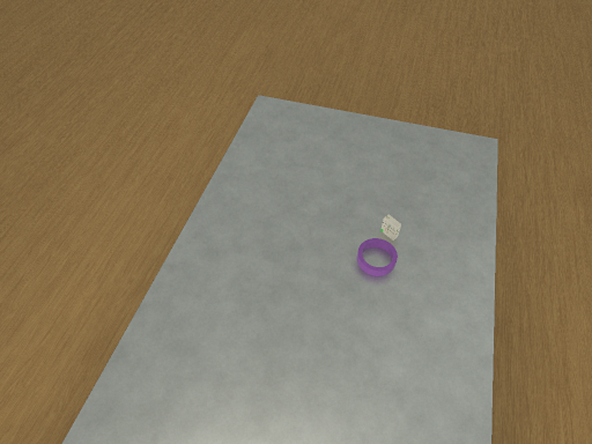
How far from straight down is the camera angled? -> ~38°
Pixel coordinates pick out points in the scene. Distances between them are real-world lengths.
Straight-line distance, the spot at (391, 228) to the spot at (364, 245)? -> ~8.3 cm
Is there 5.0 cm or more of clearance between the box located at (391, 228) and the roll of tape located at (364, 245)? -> No
